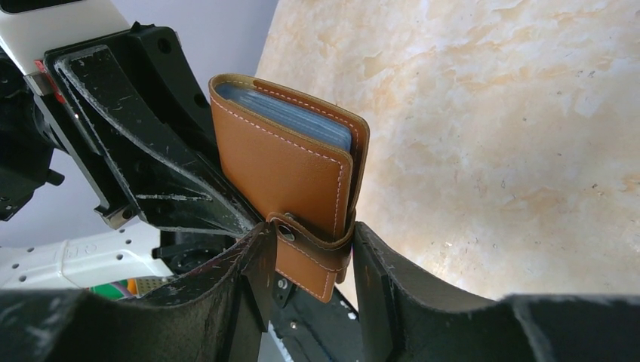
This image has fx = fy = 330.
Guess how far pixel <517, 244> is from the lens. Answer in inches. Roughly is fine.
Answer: About 9 inches.
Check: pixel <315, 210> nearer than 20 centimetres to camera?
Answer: Yes.
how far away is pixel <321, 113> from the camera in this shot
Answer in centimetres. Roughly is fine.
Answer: About 13 centimetres.
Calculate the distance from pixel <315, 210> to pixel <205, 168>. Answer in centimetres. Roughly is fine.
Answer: About 7 centimetres.
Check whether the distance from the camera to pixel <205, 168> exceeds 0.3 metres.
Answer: No.
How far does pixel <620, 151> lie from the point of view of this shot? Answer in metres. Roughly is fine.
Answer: About 0.19 metres.
